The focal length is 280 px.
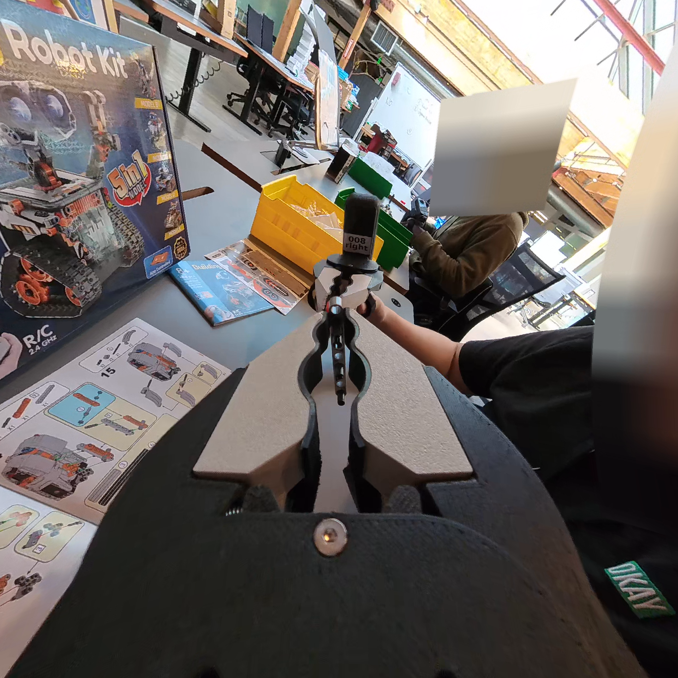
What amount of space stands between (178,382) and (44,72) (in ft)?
0.867

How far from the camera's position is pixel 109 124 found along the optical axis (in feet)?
0.844

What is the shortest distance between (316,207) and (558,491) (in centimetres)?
70.5

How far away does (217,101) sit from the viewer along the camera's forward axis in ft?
12.326

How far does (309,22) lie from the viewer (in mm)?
1048

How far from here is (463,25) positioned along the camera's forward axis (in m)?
4.783

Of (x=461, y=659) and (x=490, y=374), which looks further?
(x=490, y=374)

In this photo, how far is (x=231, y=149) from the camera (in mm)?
887

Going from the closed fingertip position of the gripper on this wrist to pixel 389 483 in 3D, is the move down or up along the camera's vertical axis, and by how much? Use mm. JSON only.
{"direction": "down", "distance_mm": 49}

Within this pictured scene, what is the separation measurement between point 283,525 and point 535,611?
4.1 cm

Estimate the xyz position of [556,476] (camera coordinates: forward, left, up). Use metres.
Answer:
(0.326, -0.249, -0.158)

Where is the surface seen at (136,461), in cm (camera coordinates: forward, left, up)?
(24.2, 17.2, -10.4)

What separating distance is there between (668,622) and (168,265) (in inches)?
23.14

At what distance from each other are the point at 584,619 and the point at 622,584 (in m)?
0.324

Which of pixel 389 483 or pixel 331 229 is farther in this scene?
pixel 331 229

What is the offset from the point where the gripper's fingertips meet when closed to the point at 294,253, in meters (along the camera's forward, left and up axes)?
(0.459, 0.095, 0.169)

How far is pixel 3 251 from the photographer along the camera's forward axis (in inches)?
7.89

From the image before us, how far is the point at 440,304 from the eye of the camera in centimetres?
117.3

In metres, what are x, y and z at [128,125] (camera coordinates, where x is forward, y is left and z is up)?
(0.277, 0.204, 0.208)

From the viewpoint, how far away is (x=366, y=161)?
66.31 inches

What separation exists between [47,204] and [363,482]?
40.5cm

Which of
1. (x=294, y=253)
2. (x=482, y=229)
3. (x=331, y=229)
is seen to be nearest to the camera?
(x=294, y=253)

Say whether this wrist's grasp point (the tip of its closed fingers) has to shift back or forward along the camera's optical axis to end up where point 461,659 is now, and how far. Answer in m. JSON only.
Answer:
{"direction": "back", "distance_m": 0.115}

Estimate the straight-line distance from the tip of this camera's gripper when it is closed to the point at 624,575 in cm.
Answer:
33.7

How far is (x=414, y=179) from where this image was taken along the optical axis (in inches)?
140.33

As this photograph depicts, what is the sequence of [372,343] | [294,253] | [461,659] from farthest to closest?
[294,253]
[372,343]
[461,659]

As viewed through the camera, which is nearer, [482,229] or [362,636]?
[362,636]
